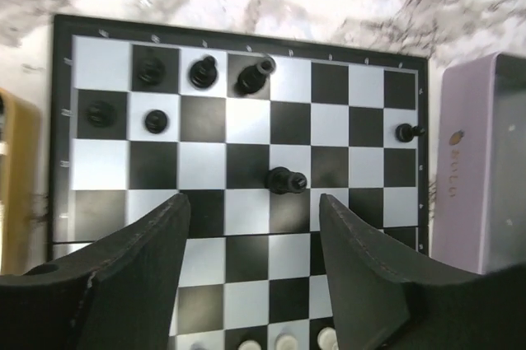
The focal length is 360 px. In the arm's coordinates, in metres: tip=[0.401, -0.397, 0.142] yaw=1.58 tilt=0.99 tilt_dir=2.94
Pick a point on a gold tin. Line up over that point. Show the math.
Gold tin: pixel (16, 178)
Going straight down, the gripper lands at: (213, 196)
Offset right in the picture ≈ -0.111 m
Offset up in the picture ≈ 0.011 m
Picture right, in the arm's axes = (cos(yaw), sin(yaw)) = (cos(1.58), sin(1.58)) = (-0.009, 1.000)
Picture up, in the arm's axes = (-sin(yaw), cos(yaw)) = (-1.000, -0.009)
Move = offset right × picture right + offset up × picture up = -0.111 × (-0.009, 1.000) + 0.011 × (-1.000, -0.009) = (-0.010, -0.111) m
New position = tip + move = (0.401, -0.397) + (-0.010, -0.111) = (0.391, -0.508) m
Length of the move = √((-0.010)² + (-0.111)²) = 0.111 m
Lined up before moving (within 0.02 m)? 0.111 ≥ 0.02, so no
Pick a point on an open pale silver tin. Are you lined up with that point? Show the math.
Open pale silver tin: pixel (510, 161)
Going straight down, the gripper lands at: (213, 196)
Offset right in the picture ≈ 0.287 m
Offset up in the picture ≈ 0.030 m
Picture right, in the arm's axes = (cos(yaw), sin(yaw)) = (cos(1.58), sin(1.58)) = (-0.009, 1.000)
Picture up, in the arm's axes = (-sin(yaw), cos(yaw)) = (-1.000, -0.009)
Move = offset right × picture right + offset up × picture up = 0.287 × (-0.009, 1.000) + 0.030 × (-1.000, -0.009) = (-0.033, 0.287) m
New position = tip + move = (0.401, -0.397) + (-0.033, 0.287) = (0.368, -0.110) m
Length of the move = √((-0.033)² + 0.287²) = 0.289 m
Lined up (within 0.02 m)? 0.289 ≥ 0.02, so no
